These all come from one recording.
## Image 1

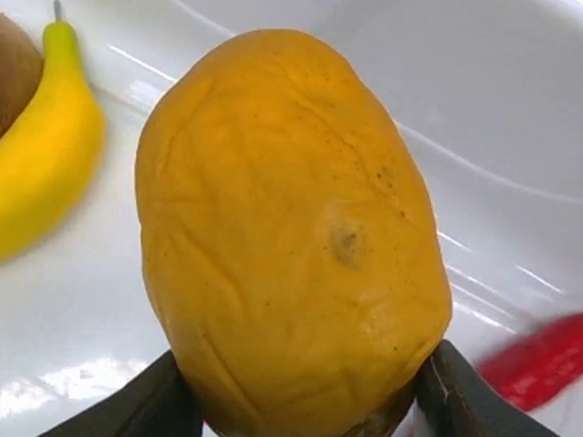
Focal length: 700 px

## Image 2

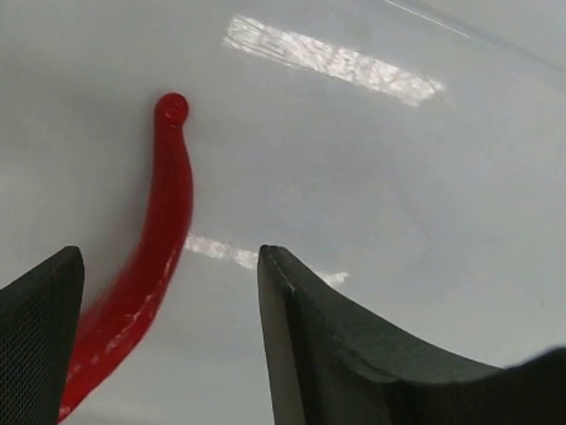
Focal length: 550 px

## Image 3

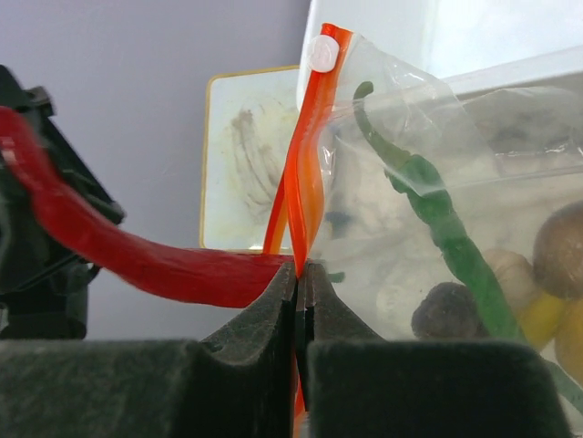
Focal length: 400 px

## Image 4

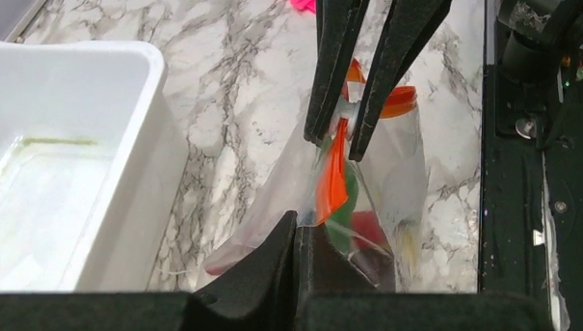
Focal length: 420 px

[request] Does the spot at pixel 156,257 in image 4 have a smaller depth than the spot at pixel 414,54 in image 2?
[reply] no
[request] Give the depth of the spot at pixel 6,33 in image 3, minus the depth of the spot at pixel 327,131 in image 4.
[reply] 45.1cm
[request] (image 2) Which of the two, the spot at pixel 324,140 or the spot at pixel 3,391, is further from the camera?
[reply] the spot at pixel 324,140
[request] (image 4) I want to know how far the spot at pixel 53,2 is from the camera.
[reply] 72.9cm
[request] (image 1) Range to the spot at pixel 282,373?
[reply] 10.7cm
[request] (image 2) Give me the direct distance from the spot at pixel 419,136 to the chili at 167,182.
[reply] 9.2cm
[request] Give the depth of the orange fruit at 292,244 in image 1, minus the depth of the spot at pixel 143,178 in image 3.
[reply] -60.8cm
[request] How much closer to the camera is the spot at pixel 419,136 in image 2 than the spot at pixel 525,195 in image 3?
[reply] 11.3cm
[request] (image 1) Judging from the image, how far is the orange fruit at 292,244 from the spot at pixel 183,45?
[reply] 21.8cm
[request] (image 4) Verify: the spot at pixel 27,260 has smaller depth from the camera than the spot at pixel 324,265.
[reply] no
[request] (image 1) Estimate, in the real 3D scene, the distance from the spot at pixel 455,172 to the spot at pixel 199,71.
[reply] 18.5cm
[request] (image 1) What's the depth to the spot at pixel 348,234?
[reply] 10.9cm
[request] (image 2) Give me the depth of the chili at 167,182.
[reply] 17.6cm
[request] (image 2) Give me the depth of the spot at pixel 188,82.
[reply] 17.1cm
